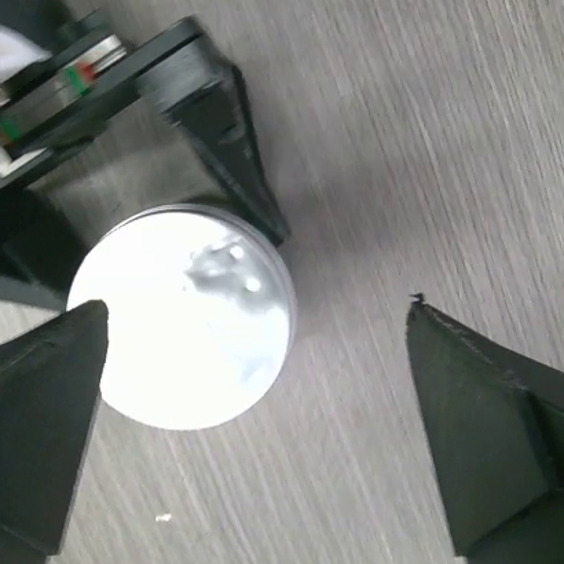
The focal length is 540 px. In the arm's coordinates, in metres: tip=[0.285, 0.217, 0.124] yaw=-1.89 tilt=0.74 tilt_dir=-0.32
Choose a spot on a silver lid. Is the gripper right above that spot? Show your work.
Silver lid: at (196, 288)
Where the gripper would land: (258, 287)
Gap right in the picture ≈ -0.022 m
Gap up in the picture ≈ -0.001 m
Picture right, in the arm's axes = (cos(yaw), sin(yaw)) = (cos(-1.89), sin(-1.89)) = (-0.314, -0.949)
Picture up, in the arm's axes = (-sin(yaw), cos(yaw)) = (0.949, -0.314)
Move = gap right × picture right + gap up × picture up = -0.022 × (-0.314, -0.949) + (-0.001) × (0.949, -0.314) = (0.006, 0.021) m
Target = tip + move = (0.285, 0.217) + (0.006, 0.021) = (0.291, 0.238) m
Length of the move = √(0.006² + 0.021²) = 0.022 m
Lined up (within 0.02 m)? 0.022 ≥ 0.02, so no
